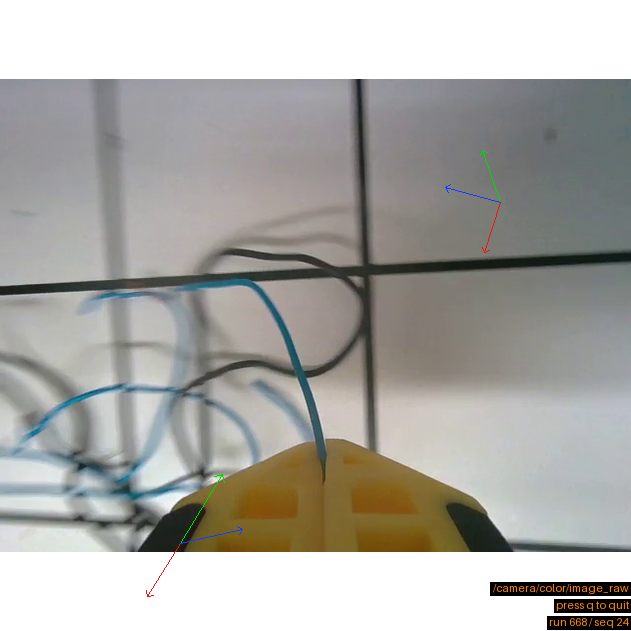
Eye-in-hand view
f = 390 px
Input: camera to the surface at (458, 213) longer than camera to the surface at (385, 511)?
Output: Yes
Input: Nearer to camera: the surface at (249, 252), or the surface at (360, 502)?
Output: The surface at (360, 502)
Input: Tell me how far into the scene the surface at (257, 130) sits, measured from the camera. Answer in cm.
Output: 14.2 cm
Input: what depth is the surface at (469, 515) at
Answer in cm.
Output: 6.0 cm
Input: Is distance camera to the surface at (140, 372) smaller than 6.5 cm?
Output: No
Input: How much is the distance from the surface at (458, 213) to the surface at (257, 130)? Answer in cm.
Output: 7.8 cm
